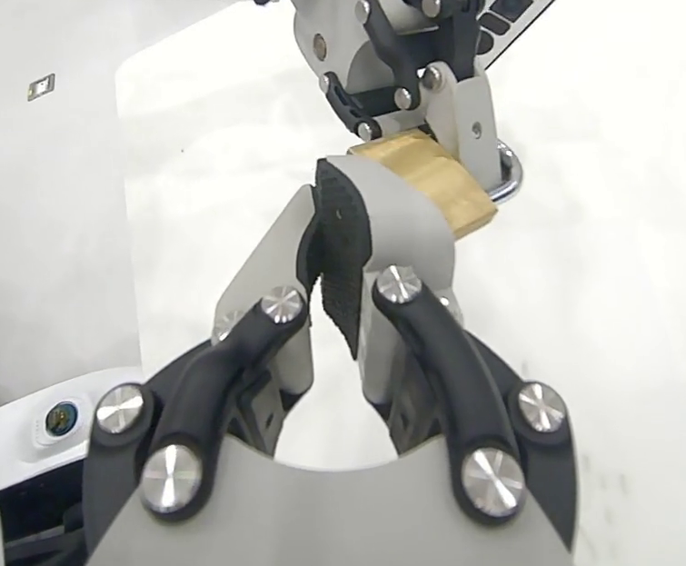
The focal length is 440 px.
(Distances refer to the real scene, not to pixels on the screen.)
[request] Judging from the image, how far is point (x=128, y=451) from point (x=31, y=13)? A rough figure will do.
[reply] 320 cm
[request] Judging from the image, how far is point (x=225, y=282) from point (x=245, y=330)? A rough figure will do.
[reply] 28 cm
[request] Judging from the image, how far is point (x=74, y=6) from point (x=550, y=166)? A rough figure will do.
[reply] 279 cm
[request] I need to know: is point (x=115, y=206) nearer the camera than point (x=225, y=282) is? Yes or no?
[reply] no
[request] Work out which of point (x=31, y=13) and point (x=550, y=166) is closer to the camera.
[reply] point (x=550, y=166)
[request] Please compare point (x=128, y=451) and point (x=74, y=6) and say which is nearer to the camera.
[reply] point (x=128, y=451)
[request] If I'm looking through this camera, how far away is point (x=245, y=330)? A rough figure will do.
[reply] 9 cm
